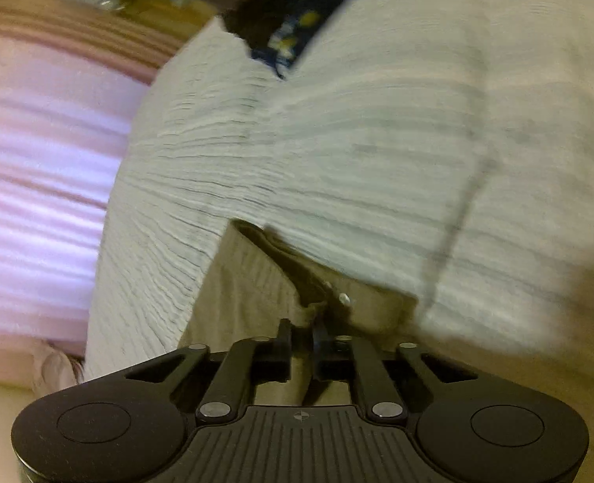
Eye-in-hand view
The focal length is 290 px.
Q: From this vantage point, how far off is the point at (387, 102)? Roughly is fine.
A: About 19 centimeters.
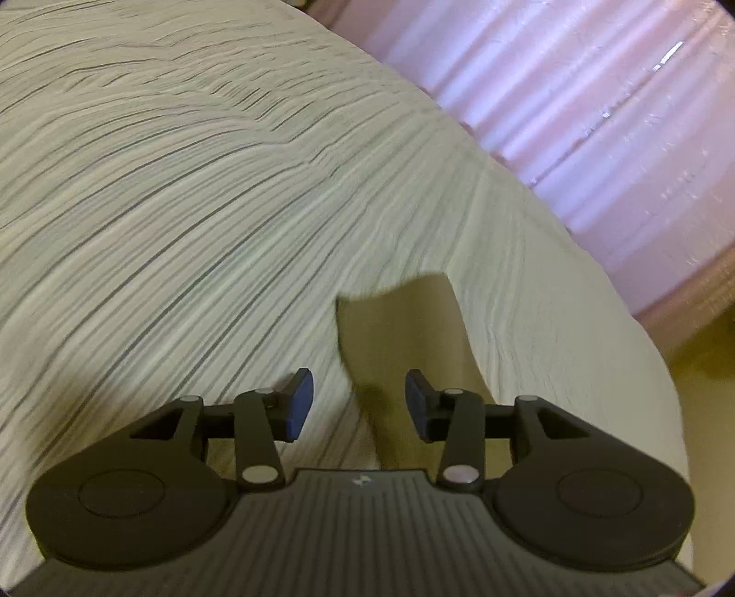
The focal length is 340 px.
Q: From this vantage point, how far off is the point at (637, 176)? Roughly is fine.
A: About 89 centimeters.
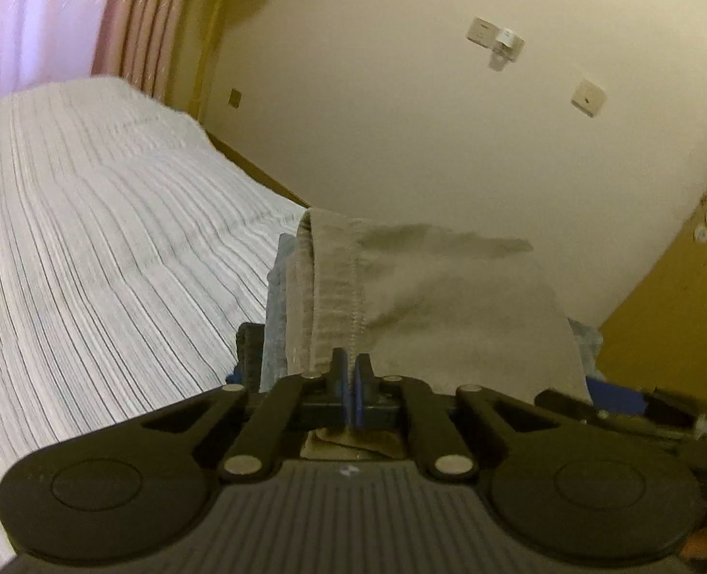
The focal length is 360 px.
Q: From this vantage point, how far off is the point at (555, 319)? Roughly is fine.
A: About 23 centimeters.
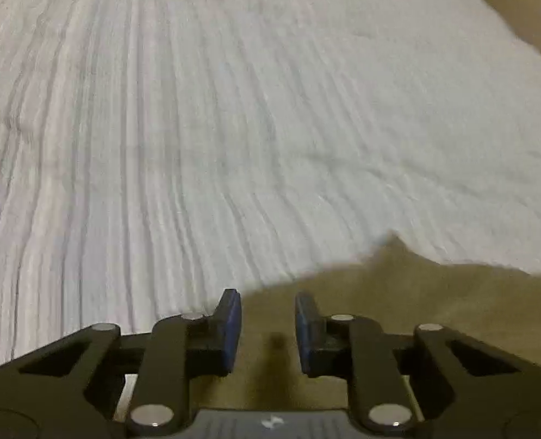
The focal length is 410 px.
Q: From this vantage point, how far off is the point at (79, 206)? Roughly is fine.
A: About 22 centimeters.
